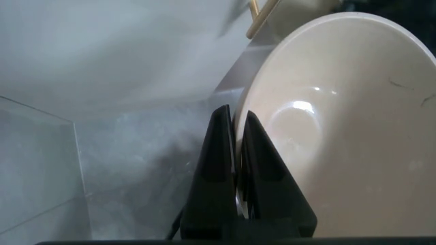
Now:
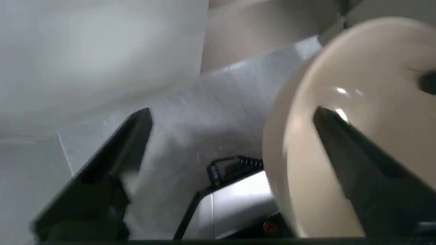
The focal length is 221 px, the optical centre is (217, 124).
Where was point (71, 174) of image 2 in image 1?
[79, 165]
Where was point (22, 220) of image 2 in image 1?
[48, 191]
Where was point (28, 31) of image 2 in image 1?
[151, 49]
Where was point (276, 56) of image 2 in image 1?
hidden
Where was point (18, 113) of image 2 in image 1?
[83, 99]
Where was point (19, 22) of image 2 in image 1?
[152, 44]
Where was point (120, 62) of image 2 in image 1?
[174, 74]
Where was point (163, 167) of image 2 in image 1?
[163, 167]
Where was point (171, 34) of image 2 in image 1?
[215, 61]
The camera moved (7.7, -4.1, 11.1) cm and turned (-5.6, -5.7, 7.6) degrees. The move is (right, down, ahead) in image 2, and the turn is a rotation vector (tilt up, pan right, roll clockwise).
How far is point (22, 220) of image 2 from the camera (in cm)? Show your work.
Match in image 1: (48, 191)
Lens distortion: too large to triangulate
Estimated depth: about 43.1 cm
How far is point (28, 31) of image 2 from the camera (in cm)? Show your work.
Match in image 1: (151, 49)
Lens distortion: small
Without the rotation = (151, 49) rotated by (5.6, 5.7, -7.6) degrees = (162, 35)
Disparity in x = 162 - 28 = 134 px
Pixels from centre = 162 - 217 = -55 px
Depth = (focal length * move right - pixels from centre * move ahead) / disparity = (221 * 7.7 - (-55) * 11.1) / 134 = (1701.7 - (-610.5)) / 134 = 2312.2 / 134 = 17.3 cm
